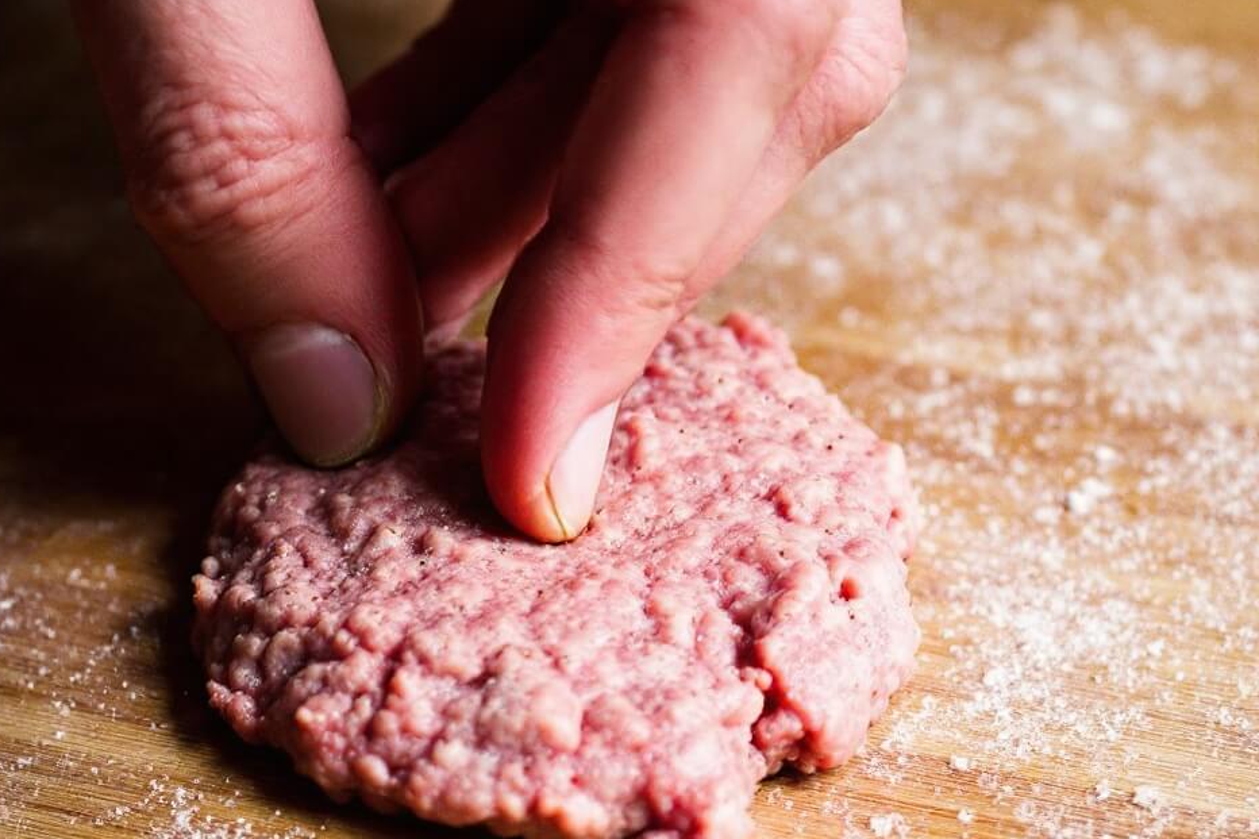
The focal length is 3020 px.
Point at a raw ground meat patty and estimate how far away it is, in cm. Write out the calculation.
Position in the image: (586, 624)
Edge pixels: (207, 659), (901, 561)
Size in the image = √((901 − 207)² + (659 − 561)²) = 701 px
True size ≈ 6.8 cm
Distance from the camera = focal length × true size ÷ size in the image = 3020 × 6.8 ÷ 701 = 29.3 cm
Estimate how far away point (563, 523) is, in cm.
29.6
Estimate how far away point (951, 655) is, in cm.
30.5
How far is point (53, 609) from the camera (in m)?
0.313
